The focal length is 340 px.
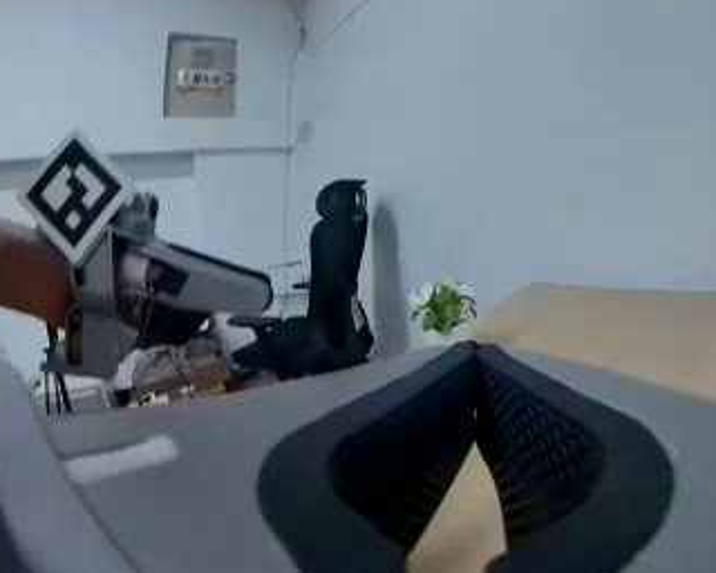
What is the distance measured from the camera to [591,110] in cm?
61.9

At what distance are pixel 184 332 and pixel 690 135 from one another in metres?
0.900

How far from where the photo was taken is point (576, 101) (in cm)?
64.7

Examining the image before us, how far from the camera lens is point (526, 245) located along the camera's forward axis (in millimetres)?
930

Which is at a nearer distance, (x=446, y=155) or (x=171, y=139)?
(x=446, y=155)

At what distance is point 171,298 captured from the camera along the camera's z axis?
0.241 m

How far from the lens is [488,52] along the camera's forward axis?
83.1 centimetres

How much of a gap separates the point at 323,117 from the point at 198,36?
99.0cm

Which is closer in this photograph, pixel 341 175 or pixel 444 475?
pixel 444 475

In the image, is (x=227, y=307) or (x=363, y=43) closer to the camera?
(x=227, y=307)

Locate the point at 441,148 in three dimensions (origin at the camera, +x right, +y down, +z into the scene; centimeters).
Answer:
(28.7, -49.4, 113.4)

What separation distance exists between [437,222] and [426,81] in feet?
1.821

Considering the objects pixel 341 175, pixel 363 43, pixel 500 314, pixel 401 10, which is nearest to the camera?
pixel 500 314

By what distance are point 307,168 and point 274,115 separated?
1.380ft

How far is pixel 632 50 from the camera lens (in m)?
0.471

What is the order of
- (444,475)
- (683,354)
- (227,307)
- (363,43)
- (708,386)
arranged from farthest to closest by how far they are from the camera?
(363,43), (683,354), (708,386), (227,307), (444,475)

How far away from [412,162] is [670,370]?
116.0cm

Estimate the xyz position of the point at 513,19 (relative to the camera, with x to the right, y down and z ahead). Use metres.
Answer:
(0.415, -0.782, 0.714)

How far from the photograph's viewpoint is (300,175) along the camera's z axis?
7.475 feet

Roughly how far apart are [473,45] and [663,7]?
0.622 meters

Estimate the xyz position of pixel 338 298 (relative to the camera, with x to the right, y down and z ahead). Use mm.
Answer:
(-78, 50, 1465)

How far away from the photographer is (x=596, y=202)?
2.276 ft

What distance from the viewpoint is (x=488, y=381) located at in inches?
4.00
